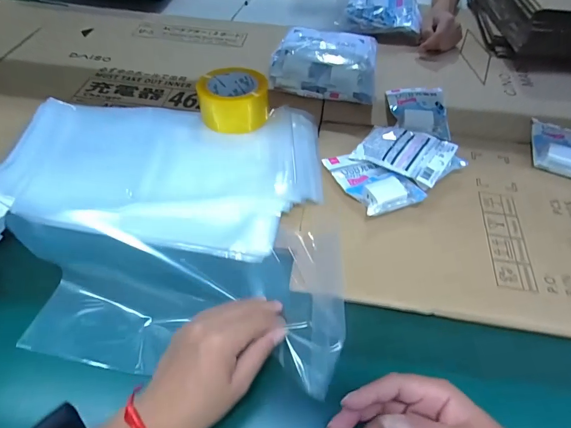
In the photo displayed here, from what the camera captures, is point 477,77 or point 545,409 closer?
point 545,409

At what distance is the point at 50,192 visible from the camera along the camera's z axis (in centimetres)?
46.6

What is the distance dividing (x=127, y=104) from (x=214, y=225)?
1.022 ft

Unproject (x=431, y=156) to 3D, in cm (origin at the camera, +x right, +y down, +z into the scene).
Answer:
(20.7, -8.2, 49.8)

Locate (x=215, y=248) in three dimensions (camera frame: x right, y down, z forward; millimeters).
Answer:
(-86, 42, 440)

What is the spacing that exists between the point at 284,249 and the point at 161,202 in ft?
0.559

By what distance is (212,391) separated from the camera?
0.276 metres

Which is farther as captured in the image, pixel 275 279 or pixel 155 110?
pixel 155 110

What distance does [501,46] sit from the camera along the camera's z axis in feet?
2.341

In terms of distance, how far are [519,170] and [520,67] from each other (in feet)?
1.016

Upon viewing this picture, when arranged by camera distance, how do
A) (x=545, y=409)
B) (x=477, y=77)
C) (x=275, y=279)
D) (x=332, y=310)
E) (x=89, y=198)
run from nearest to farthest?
(x=332, y=310), (x=275, y=279), (x=89, y=198), (x=545, y=409), (x=477, y=77)

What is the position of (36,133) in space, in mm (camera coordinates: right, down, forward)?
(-369, -120, 543)

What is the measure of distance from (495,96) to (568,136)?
15.0cm

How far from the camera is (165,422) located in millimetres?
266

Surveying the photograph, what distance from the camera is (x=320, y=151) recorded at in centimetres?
56.0

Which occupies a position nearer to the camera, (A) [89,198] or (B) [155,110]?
(A) [89,198]

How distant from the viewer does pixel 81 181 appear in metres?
0.484

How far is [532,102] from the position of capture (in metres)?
0.627

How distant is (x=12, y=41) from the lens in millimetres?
705

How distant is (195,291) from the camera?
380 millimetres

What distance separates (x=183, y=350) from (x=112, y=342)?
15.5 centimetres

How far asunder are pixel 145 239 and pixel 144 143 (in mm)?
182

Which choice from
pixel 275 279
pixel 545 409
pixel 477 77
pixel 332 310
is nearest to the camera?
pixel 332 310
